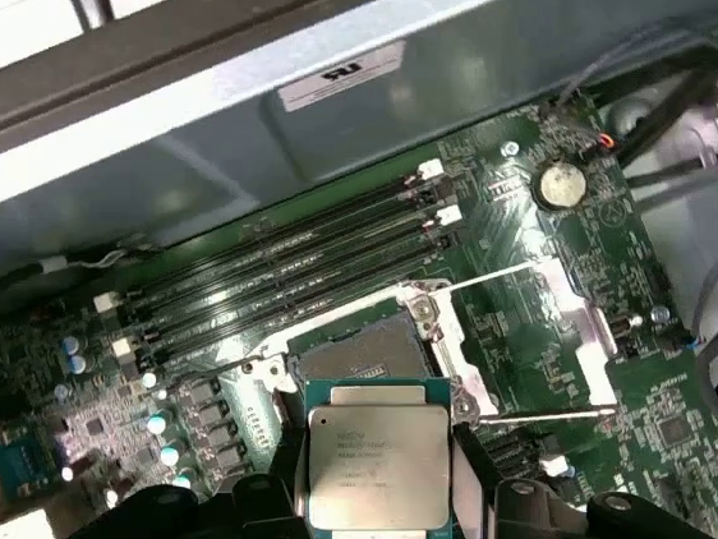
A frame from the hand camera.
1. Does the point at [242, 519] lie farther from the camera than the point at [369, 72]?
No.
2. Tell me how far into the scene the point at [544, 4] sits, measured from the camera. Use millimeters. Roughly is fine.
121 mm.
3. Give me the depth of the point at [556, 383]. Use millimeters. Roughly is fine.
229 mm.
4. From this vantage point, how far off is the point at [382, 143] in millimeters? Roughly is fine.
204 mm.
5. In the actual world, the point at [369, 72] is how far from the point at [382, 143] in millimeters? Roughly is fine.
83 mm.
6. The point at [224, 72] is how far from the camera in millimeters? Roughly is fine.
78 mm.
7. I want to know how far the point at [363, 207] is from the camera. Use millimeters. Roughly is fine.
227 mm.
